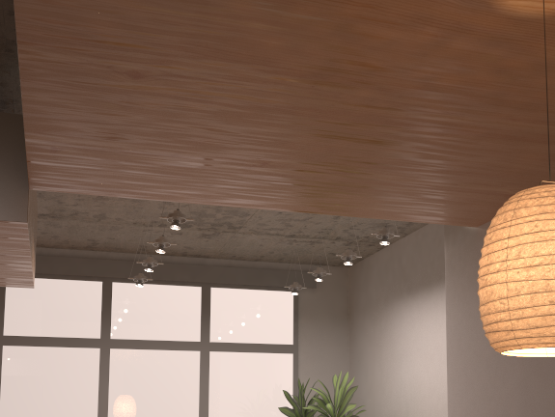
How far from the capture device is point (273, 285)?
9329 mm

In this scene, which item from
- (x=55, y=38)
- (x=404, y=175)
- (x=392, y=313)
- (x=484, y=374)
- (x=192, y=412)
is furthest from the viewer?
(x=192, y=412)

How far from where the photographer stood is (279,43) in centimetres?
285

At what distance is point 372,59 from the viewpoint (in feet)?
9.64

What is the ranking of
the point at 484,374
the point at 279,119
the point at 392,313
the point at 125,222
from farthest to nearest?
the point at 392,313
the point at 125,222
the point at 484,374
the point at 279,119

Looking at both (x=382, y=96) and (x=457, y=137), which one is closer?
(x=382, y=96)

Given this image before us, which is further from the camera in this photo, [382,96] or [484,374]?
[484,374]

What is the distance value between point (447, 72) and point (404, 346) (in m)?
5.22

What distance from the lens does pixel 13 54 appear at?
14.6ft

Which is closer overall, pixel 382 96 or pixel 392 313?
pixel 382 96

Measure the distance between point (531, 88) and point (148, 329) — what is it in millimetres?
6442

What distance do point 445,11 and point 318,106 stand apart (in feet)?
2.81

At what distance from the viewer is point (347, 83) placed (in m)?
3.14

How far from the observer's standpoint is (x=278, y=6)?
2.61 metres

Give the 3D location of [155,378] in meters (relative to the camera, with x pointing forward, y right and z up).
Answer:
(8.80, -1.26, -1.76)

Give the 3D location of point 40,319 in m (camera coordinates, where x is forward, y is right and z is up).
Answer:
(8.67, -2.37, -1.12)

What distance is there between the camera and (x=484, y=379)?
16.1ft

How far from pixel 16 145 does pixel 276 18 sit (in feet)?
7.76

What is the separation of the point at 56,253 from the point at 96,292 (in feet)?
1.83

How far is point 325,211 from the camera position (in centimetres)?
489

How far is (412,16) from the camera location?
8.67 ft

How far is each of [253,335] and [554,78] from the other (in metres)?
6.52

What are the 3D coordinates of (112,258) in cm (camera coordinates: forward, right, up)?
(901, -171, -53)
